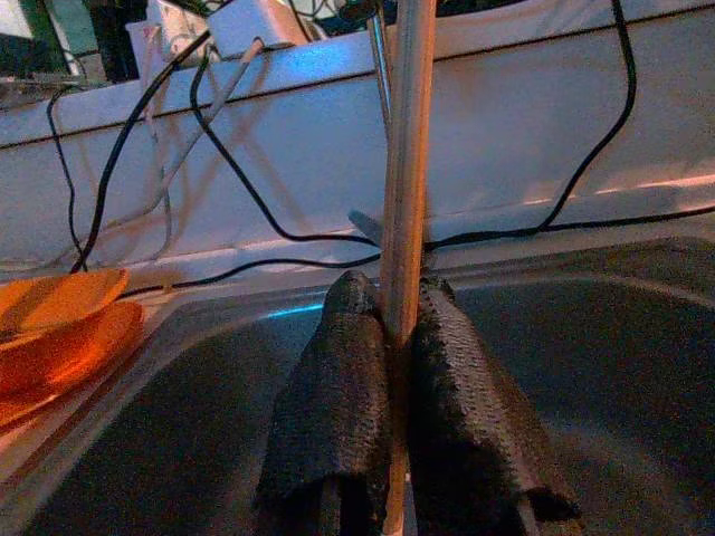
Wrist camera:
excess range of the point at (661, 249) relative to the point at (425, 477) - 33.3cm
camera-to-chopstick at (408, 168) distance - 7.9cm
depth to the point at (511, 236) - 47.8cm
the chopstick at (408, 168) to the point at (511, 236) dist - 42.9cm
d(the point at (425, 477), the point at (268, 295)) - 42.0cm
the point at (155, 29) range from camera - 44.1cm
